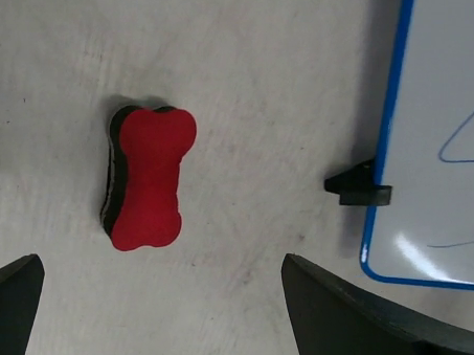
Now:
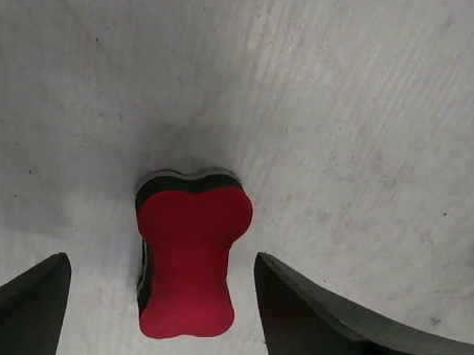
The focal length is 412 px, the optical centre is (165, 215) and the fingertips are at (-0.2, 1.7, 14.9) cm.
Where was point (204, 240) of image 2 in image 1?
[163, 155]
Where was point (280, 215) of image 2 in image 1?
[205, 146]
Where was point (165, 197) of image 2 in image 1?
[139, 115]
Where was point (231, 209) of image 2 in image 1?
[183, 128]
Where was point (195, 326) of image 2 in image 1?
[152, 236]
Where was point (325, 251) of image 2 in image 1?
[234, 178]
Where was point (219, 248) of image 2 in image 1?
[173, 163]
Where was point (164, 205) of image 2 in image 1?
[138, 123]
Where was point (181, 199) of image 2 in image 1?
[149, 117]
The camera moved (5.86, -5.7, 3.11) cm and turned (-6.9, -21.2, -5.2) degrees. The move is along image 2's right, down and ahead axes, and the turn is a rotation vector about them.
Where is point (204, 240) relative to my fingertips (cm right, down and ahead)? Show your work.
In image 1: (163, 155)
Lens distortion: small
Corrected for the turn = (163, 155) rotated by (6.9, 21.2, 5.2) degrees = (333, 104)
Disparity in y = 104 - 240 = -136 px
Pixels from centre = 104 - 215 = -111 px
Depth = (focal length · move down - pixels from centre · move ahead) / disparity = (412 · (-5.7) - (-111) · 3.11) / (-136) = (-2348.4 - (-345.21)) / (-136) = -2003.19 / (-136) = 14.7 cm
Right of the camera = (x - centre x) · depth / focal length = (204 - 165) · 14.7 / 412 = 1.4 cm
Down from the camera = (y - centre y) · depth / focal length = (240 - 215) · 14.7 / 412 = 0.9 cm
From the fingertips = (right, down, depth) - fingertips = (1.4, 0.9, 14.7) - (-0.2, 1.7, 14.9) = (1.6, -0.8, -0.2) cm
Between the fingers? yes
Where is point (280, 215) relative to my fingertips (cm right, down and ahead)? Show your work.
In image 1: (205, 146)
Lens distortion: small
Corrected for the turn = (205, 146) rotated by (6.9, 21.2, 5.2) degrees = (386, 94)
Disparity in y = 94 - 215 = -121 px
Pixels from centre = 94 - 215 = -121 px
Depth = (focal length · move down - pixels from centre · move ahead) / disparity = (412 · (-5.7) - (-121) · 3.11) / (-121) = (-2348.4 - (-376.31)) / (-121) = -1972.09 / (-121) = 16.3 cm
Right of the camera = (x - centre x) · depth / focal length = (280 - 165) · 16.3 / 412 = 4.5 cm
Down from the camera = (y - centre y) · depth / focal length = (215 - 215) · 16.3 / 412 = 0.0 cm
From the fingertips = (right, down, depth) - fingertips = (4.5, 0.0, 16.3) - (-0.2, 1.7, 14.9) = (4.7, -1.7, 1.4) cm
Between the fingers? no
